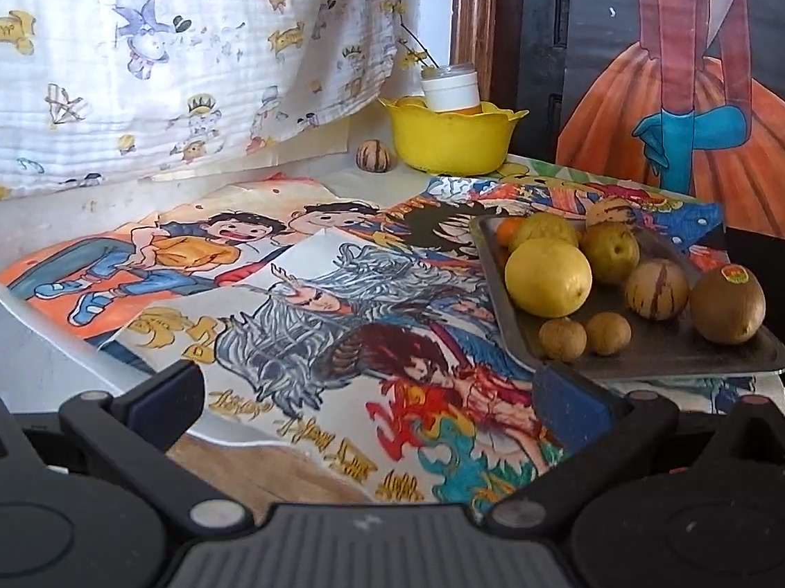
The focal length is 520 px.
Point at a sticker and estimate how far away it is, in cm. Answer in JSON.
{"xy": [736, 275], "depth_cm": 28.1}
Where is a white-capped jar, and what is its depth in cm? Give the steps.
Position in the image: (451, 89)
Edge pixels: (422, 91), (478, 85)
Size in pixels = sqrt((478 - 422)**2 + (91 - 85)**2) = 56 px
Actual size ~ 8.0 cm
Distance = focal length * actual size / size in pixels = 520 * 8.0 / 56 = 74.3 cm
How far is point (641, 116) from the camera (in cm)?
92.5
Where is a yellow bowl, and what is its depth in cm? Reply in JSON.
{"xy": [451, 141], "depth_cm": 69.0}
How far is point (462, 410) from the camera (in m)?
0.233
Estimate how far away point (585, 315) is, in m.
0.339
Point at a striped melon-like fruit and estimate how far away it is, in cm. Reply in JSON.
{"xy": [657, 288], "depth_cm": 31.9}
